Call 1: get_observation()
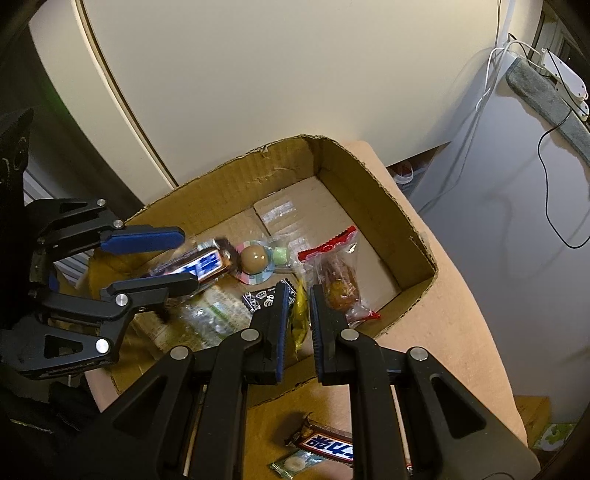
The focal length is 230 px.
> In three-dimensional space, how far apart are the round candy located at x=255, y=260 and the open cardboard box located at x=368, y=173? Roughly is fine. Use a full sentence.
The actual distance between the round candy located at x=255, y=260 and the open cardboard box located at x=368, y=173 is close to 0.12 m.
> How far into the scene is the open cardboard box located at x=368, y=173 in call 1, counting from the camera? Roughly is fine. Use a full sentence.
Seen from the camera, the open cardboard box located at x=368, y=173 in call 1 lies at a depth of 0.17 m.
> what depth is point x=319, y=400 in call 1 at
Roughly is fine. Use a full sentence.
The camera is separated from point x=319, y=400 in call 1 by 0.15 m.
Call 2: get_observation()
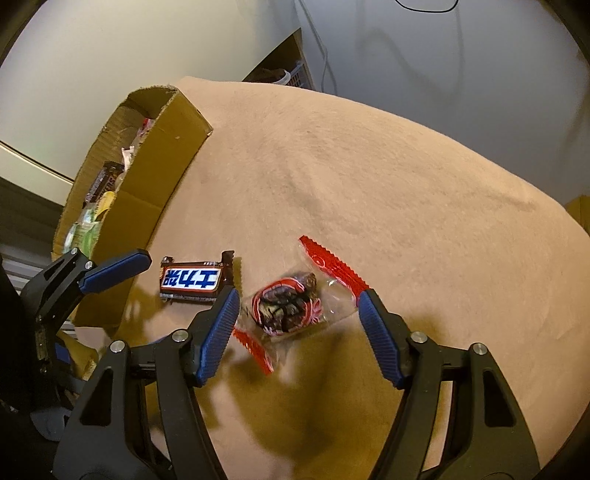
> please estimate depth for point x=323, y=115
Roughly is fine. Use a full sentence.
The distance from the camera to point x=323, y=115 is 0.17 m.
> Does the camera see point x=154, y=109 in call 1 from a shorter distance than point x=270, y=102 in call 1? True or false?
True
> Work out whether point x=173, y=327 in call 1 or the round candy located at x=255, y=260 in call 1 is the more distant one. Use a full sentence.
Of point x=173, y=327 in call 1 and the round candy located at x=255, y=260 in call 1, the one sitting further away is the round candy located at x=255, y=260 in call 1.
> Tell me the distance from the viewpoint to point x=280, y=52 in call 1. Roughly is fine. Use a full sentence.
The distance from the camera to point x=280, y=52 in call 1 is 0.15 m.
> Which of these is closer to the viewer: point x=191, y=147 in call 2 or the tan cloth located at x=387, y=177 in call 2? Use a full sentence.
Comparing point x=191, y=147 in call 2 with the tan cloth located at x=387, y=177 in call 2, the nearer to the camera is the tan cloth located at x=387, y=177 in call 2.
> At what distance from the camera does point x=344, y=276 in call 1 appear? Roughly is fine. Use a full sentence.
The distance between the camera and point x=344, y=276 in call 1 comes out to 0.16 m.
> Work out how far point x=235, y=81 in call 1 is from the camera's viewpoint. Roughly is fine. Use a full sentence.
Point x=235, y=81 in call 1 sits 0.16 m from the camera.
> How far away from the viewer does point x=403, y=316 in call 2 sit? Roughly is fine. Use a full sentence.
The distance between the camera and point x=403, y=316 in call 2 comes out to 0.12 m.
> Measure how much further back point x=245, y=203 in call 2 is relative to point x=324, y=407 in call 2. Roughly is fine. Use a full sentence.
The depth offset of point x=245, y=203 in call 2 relative to point x=324, y=407 in call 2 is 0.05 m.
